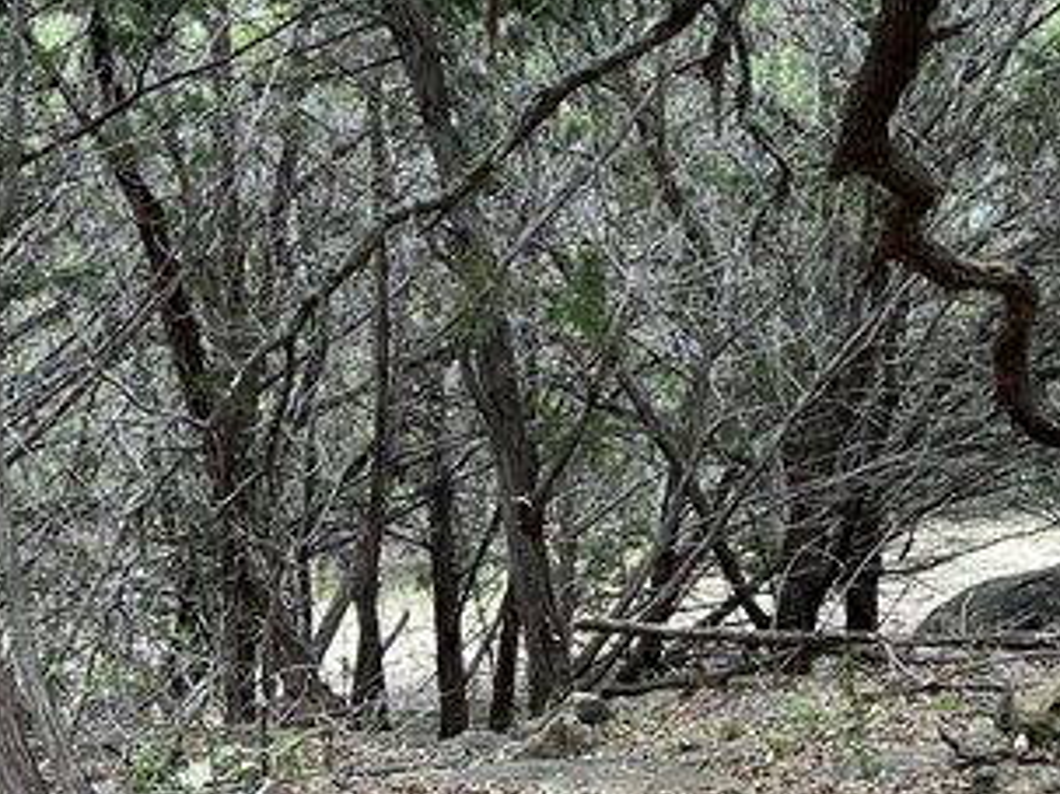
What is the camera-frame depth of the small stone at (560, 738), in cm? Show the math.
Opposite edges: (523, 740), (595, 740)
Physical size across the view ≈ 26.0 cm
Size in pixels = 595 - 523 = 72 px
Focal length ≈ 1820 px
Distance = focal length · physical size / size in pixels = 1820 · 26.0 / 72 = 657.2 cm
